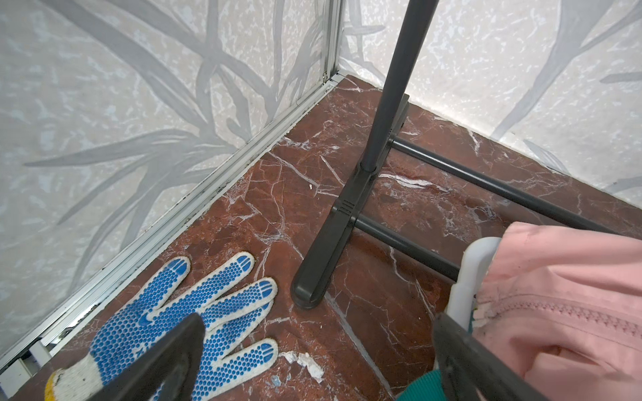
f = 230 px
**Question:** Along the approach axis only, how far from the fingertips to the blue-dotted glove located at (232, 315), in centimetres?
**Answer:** 10.0

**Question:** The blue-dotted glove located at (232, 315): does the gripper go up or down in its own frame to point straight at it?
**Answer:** down

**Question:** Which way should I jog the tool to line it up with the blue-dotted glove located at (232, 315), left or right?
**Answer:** left

